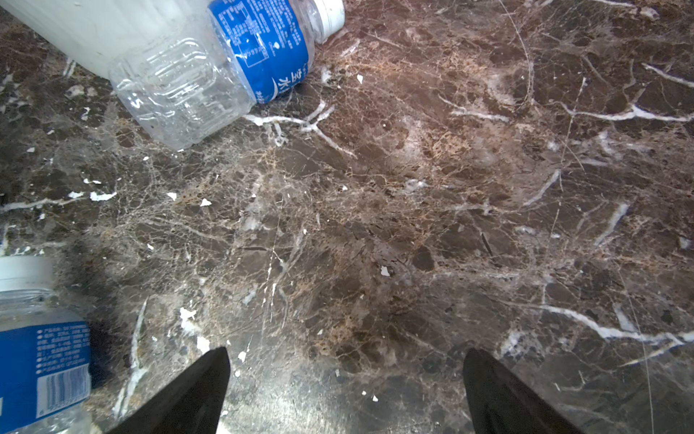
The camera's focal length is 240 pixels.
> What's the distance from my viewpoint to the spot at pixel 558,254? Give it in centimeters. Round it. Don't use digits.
Eighteen centimetres
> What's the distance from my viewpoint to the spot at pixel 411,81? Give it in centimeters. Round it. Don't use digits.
Twenty-two centimetres
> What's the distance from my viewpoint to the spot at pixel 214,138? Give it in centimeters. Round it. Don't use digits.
Twenty-one centimetres
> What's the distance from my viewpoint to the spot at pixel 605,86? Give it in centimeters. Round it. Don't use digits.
Twenty-one centimetres
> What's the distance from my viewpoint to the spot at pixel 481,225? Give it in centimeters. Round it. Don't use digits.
Nineteen centimetres
